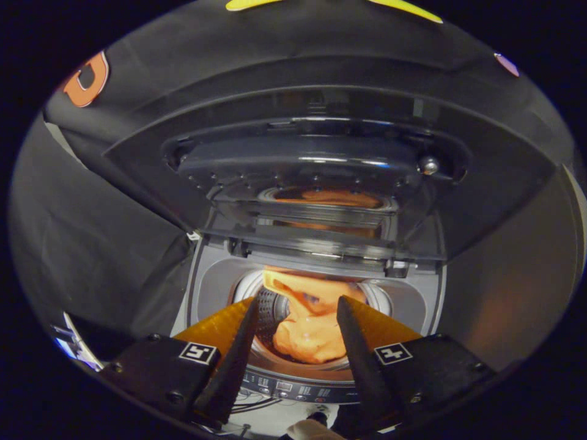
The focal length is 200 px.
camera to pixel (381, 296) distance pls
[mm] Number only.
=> 219
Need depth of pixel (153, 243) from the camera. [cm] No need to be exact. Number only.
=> 85
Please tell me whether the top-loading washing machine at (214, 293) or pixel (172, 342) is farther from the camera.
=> top-loading washing machine at (214, 293)
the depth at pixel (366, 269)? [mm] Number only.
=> 210
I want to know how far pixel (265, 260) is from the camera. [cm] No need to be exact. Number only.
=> 25
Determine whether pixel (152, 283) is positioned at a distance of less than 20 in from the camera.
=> No
